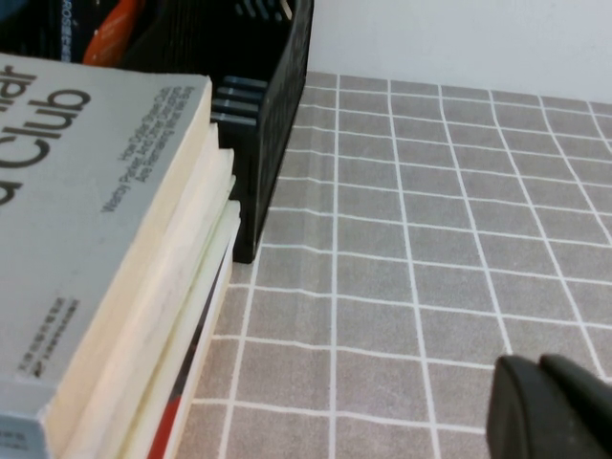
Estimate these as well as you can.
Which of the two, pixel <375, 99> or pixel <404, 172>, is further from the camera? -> Pixel <375, 99>
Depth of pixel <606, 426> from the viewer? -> Approx. 8.7 cm
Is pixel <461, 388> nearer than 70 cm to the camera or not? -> Yes
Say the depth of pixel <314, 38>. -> Approx. 54.3 cm
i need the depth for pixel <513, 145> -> Approx. 49.7 cm
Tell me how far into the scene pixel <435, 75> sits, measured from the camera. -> Approx. 56.2 cm
